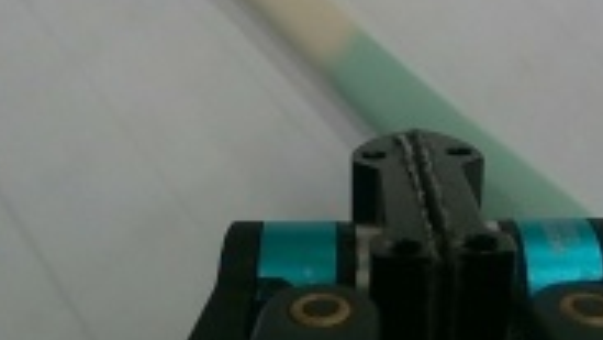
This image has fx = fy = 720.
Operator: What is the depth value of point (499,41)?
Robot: 12.7 centimeters.
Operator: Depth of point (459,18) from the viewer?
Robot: 13.1 centimeters.
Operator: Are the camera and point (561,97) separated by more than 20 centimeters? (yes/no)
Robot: No.
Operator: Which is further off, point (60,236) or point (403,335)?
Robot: Point (60,236).
